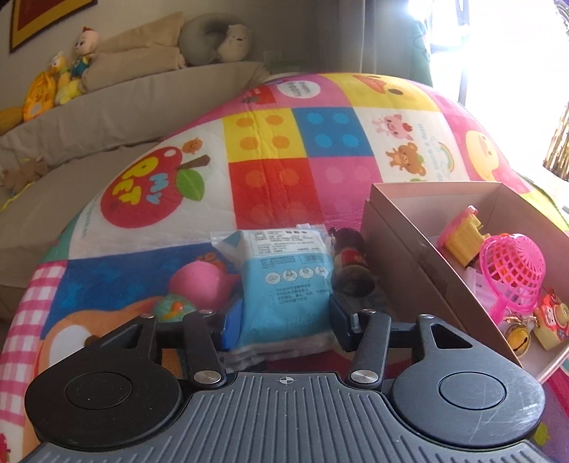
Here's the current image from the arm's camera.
Estimate how far the spot at pixel <278, 148> lies from the spot at pixel <107, 134> in the physical scene. Measure in inches.
37.4 inches

Find the distance between the spot at pixel <409, 202> and the camera. Measure in inches.
9.1 inches

farther from camera: the spot at pixel <107, 134> or the spot at pixel <278, 148>?
the spot at pixel <107, 134>

When you look at this picture and think about how far things are from the camera, which would you say is nearer, the spot at pixel <328, 117> or the spot at pixel <138, 212>?
the spot at pixel <138, 212>

I'm checking: the spot at pixel <446, 311> further than 2 inches from the camera? Answer yes or no.
yes

distance camera the spot at pixel <154, 249>
Measure in inches.
9.8 inches

